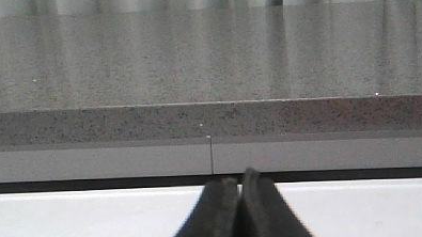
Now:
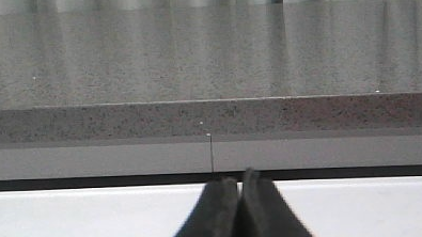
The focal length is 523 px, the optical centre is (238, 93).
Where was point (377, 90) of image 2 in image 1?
[377, 92]
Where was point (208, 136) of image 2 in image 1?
[208, 138]
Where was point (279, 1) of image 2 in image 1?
[279, 3]
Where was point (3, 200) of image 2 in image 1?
[4, 202]
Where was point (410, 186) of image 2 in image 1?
[410, 188]
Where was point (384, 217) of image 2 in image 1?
[383, 219]
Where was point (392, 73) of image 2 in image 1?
[391, 75]
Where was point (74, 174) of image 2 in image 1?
[74, 176]
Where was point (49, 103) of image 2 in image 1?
[50, 105]
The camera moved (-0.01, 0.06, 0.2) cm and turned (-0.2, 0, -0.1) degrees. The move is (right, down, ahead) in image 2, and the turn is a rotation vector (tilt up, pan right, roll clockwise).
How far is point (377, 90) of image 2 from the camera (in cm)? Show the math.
Same point in image 1: (377, 92)
Lens distortion: small
With the camera's turn undone = (377, 92) rotated by (0.2, 0, 0.1) degrees = (377, 90)
Parallax in x = 377 - 377 = 0 px, too small to triangulate
Estimated depth ≈ 54.7 cm
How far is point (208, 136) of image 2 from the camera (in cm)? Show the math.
Same point in image 1: (208, 138)
Lens distortion: small
With the camera's turn undone = (208, 138) rotated by (0.2, 0, 0.1) degrees = (208, 136)
Parallax in x = 208 - 208 = 0 px, too small to triangulate
Estimated depth ≈ 56.2 cm
